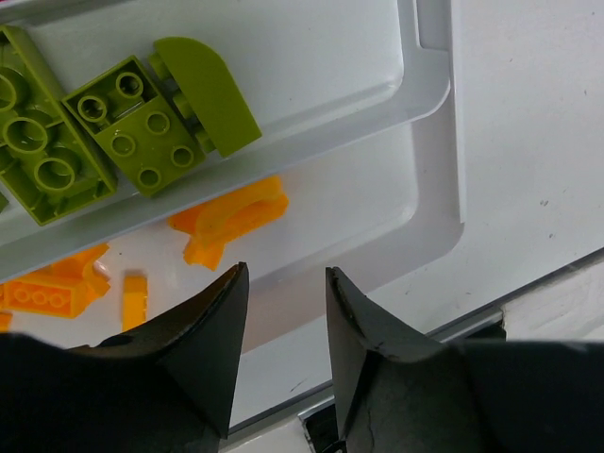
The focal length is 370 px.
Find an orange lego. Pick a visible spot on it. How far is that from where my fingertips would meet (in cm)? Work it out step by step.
Where the fingertips would meet: pixel (286, 272), depth ≈ 14.9 cm
Orange lego: pixel (233, 214), depth ≈ 18.7 cm
Forward = object depth − fingertip depth = 18.7 − 14.9 = 3.8 cm
Right of the fingertips ≈ -2.8 cm
Down from the fingertips ≈ -2.5 cm
Total distance = √(forward² + right² + down²) = √(3.8² + (-2.8)² + (-2.5)²) = 5.3 cm
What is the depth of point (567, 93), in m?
0.25
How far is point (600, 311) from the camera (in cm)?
40.5
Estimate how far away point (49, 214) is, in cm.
14.5
